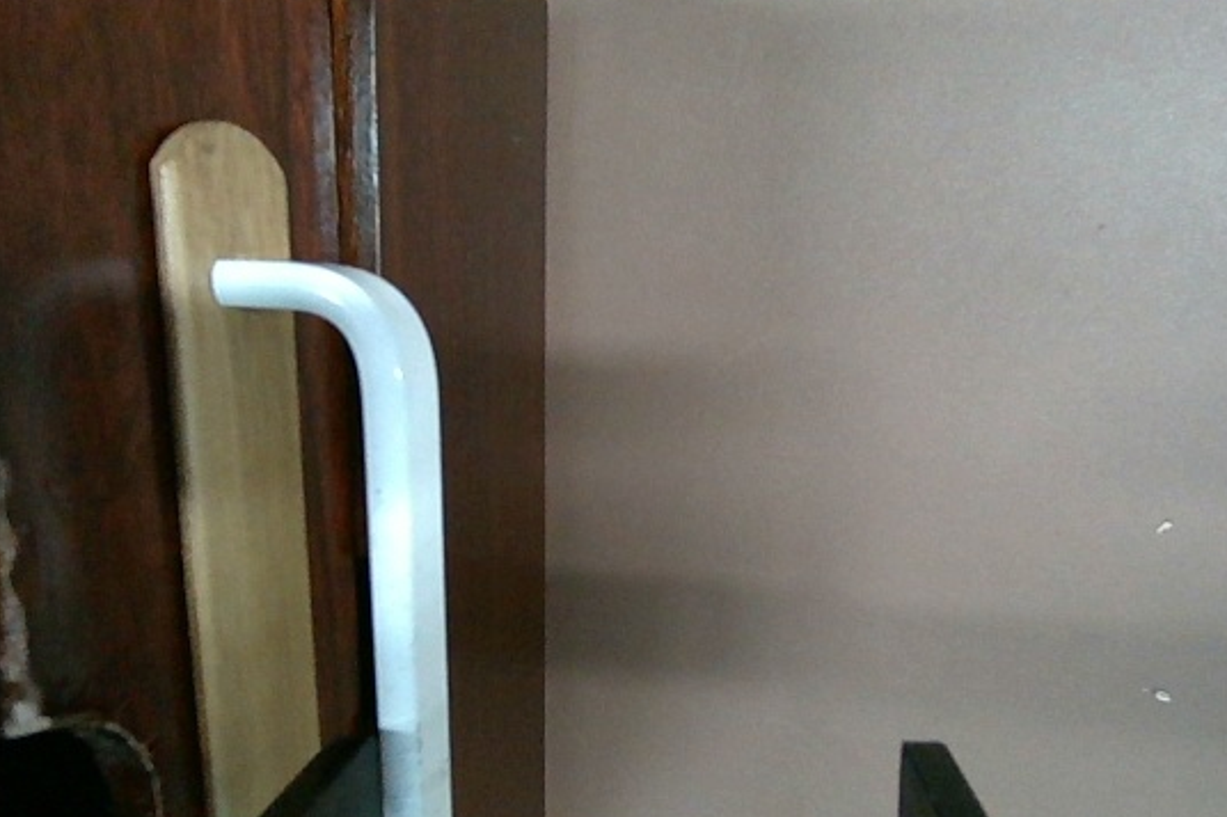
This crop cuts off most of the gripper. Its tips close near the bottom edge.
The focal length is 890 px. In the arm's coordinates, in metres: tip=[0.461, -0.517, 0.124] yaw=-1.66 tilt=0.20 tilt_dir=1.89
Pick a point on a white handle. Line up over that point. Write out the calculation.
White handle: at (378, 321)
Spot straight below the gripper: (736, 570)
Error right in the picture ≈ -0.033 m
Error up in the picture ≈ 0.086 m
Picture right, in the arm's axes = (cos(yaw), sin(yaw)) = (cos(-1.66), sin(-1.66)) = (-0.089, -0.996)
Picture up, in the arm's axes = (-sin(yaw), cos(yaw)) = (0.996, -0.089)
Move = error right × picture right + error up × picture up = -0.033 × (-0.089, -0.996) + 0.086 × (0.996, -0.089) = (0.089, 0.025) m
New position = tip + move = (0.461, -0.517) + (0.089, 0.025) = (0.550, -0.492) m
Distance to move = √(0.089² + 0.025²) = 0.092 m
Lined up already (within 0.02 m)? 0.092 ≥ 0.02, so no
